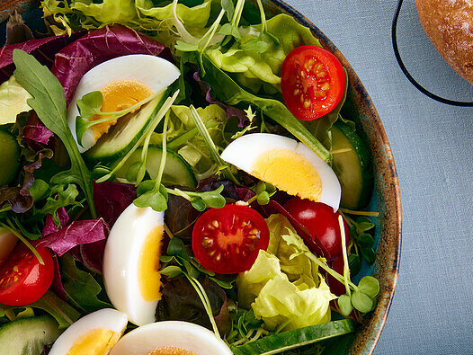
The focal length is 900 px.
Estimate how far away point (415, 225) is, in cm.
42.2
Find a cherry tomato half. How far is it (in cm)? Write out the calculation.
Position in the image: (229, 238)
Endpoints: (193, 252), (264, 225)
Size in the image = sqrt((264 - 193)**2 + (252 - 225)**2) = 76 px
Physical size ~ 3.0 cm
Depth = focal length * physical size / size in the image = 900 * 3.0 / 76 = 35.5 cm
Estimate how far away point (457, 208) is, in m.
0.422
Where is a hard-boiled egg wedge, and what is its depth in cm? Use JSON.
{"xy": [175, 353], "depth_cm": 35.8}
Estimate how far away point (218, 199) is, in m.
0.355
